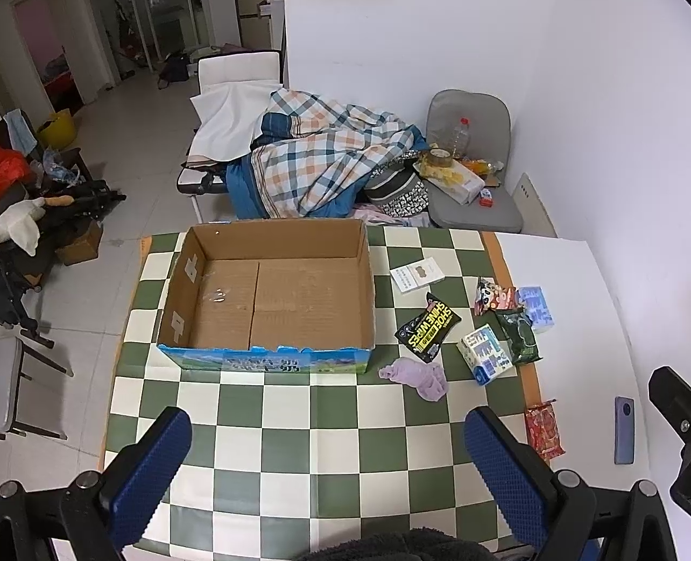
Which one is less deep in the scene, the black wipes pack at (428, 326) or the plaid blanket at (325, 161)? That would be the black wipes pack.
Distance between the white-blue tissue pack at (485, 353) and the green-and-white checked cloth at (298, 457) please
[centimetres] Straight line: 35.7 centimetres.
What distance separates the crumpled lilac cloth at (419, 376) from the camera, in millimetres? Approximately 506 millimetres.
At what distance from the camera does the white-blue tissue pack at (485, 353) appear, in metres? The camera is 0.526 metres from the white-blue tissue pack at (485, 353).
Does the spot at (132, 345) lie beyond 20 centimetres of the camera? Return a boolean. True
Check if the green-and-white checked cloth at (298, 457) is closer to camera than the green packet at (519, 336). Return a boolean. True
